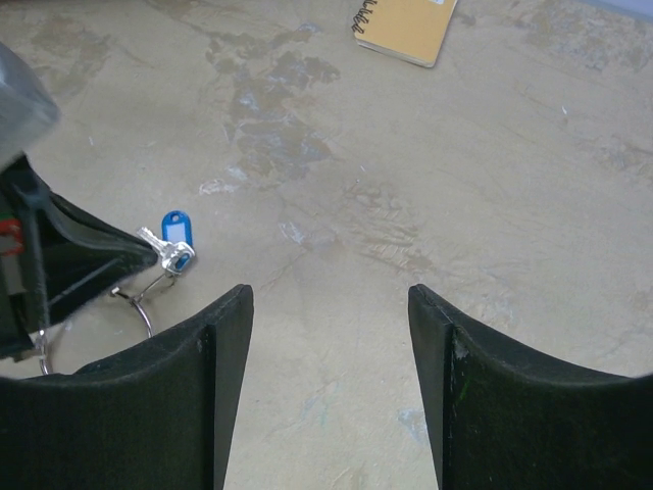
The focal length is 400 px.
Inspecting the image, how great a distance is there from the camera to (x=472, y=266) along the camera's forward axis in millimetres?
330

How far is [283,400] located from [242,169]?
19.0 cm

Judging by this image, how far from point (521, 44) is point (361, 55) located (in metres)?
0.165

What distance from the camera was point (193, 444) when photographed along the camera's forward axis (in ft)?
0.290

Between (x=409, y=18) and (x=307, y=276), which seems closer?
(x=307, y=276)

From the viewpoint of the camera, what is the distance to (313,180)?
344 millimetres

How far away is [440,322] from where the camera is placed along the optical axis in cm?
10.8

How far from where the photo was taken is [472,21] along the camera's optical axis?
15.93 inches

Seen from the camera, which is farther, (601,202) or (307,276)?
(601,202)

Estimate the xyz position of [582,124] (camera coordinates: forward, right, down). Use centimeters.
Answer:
(37.7, 23.7, -12.0)

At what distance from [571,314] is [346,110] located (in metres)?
0.259

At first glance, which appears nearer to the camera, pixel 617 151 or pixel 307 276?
pixel 307 276

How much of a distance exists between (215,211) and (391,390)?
198mm

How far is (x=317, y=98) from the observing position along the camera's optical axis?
0.367 meters

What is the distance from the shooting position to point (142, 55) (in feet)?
1.210

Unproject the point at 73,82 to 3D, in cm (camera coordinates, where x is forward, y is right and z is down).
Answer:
(35.7, -23.4, -15.2)

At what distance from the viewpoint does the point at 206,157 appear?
34.4 centimetres

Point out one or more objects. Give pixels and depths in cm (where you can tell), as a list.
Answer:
- blue tag (176, 228): 32.2 cm
- ring wire (138, 307)
